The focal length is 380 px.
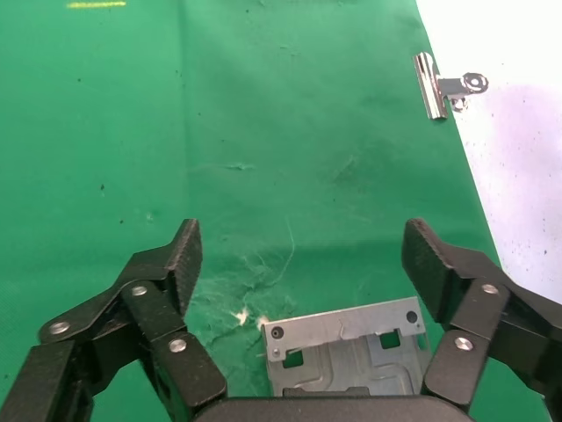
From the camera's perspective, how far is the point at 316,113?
30.6 cm

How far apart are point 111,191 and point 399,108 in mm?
233

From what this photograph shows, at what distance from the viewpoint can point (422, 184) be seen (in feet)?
0.955

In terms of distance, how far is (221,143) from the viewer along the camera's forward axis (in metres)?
0.287

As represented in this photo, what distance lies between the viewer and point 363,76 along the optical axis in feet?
1.071

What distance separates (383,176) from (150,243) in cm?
17.4

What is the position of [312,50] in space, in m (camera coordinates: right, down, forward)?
(0.027, -0.138, 0.331)

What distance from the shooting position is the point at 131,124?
0.292 meters

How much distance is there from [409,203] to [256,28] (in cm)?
20.0

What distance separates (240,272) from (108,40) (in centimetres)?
22.7

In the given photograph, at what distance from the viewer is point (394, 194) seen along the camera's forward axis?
28.5cm

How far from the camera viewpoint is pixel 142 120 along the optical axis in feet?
0.963

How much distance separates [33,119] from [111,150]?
0.065 meters

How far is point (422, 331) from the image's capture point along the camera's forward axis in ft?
0.750

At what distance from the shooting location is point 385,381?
8.79 inches

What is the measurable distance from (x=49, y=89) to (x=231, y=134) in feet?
0.483

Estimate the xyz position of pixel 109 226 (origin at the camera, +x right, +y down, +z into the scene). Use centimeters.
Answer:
(-11.5, 1.0, 25.7)

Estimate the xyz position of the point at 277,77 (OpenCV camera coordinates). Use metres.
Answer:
(-0.003, -0.109, 0.316)
